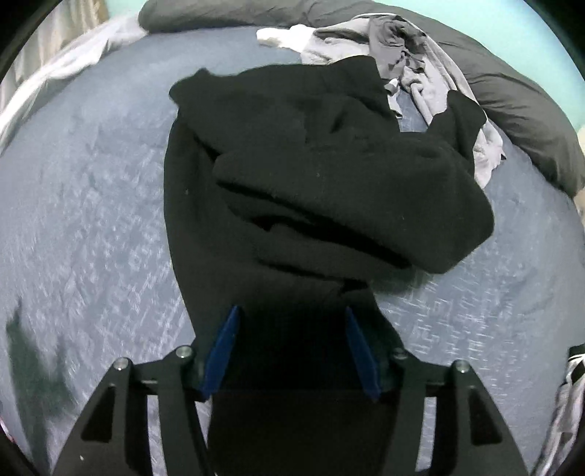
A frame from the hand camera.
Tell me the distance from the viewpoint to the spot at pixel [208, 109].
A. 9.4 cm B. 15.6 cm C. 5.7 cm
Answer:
B
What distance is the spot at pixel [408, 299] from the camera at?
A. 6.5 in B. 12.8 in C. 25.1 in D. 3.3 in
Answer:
A
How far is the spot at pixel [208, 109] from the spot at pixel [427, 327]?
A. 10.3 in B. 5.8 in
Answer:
A
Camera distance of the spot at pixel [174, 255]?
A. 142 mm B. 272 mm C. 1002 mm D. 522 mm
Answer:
A
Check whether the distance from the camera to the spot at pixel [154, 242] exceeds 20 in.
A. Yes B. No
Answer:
B
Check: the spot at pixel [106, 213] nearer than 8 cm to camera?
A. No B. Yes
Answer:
A
